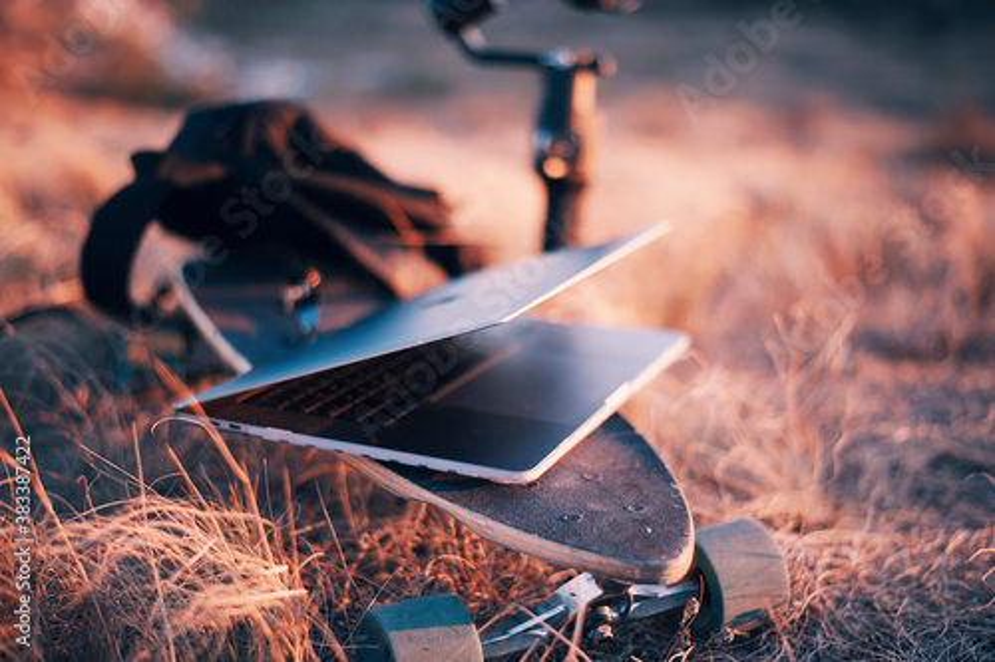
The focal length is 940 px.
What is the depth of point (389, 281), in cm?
76.8
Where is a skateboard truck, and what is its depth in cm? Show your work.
Pixel: (703, 599)
Endpoints: (357, 651), (787, 571)
Size in pixels = √((787 − 357)² + (651 − 571)²) = 437 px
True size ≈ 25.8 cm
Distance = focal length × true size / size in pixels = 940 × 25.8 / 437 = 55.5 cm
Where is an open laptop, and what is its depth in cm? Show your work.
Pixel: (456, 376)
Endpoints: (182, 412), (683, 336)
Size in pixels = √((683 − 182)² + (412 − 336)²) = 507 px
True size ≈ 31.3 cm
Distance = focal length × true size / size in pixels = 940 × 31.3 / 507 = 58.0 cm
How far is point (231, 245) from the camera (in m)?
0.776
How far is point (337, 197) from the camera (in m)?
0.771
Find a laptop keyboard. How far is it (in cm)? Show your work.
Pixel: (377, 384)
Endpoints: (243, 402), (494, 358)
Size in pixels = √((494 − 243)² + (402 − 358)²) = 255 px
True size ≈ 16.1 cm
Distance = focal length × true size / size in pixels = 940 × 16.1 / 255 = 59.3 cm
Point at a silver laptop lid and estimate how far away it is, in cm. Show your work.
Pixel: (444, 311)
Endpoints: (178, 406), (667, 227)
Size in pixels = √((667 − 178)² + (406 − 227)²) = 521 px
True size ≈ 32.8 cm
Distance = focal length × true size / size in pixels = 940 × 32.8 / 521 = 59.2 cm
